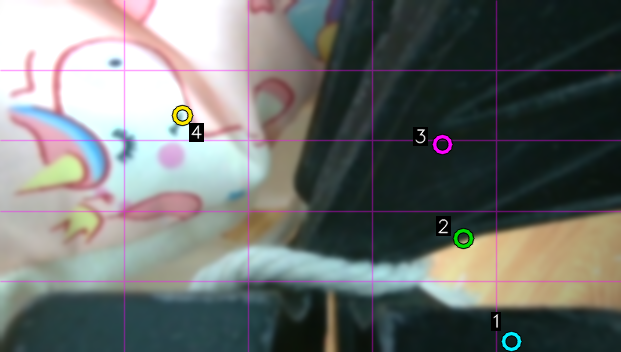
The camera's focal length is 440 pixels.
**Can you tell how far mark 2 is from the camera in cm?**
7.7

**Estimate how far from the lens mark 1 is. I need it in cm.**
3.2

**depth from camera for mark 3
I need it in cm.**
6.2

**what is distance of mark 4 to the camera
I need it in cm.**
7.8

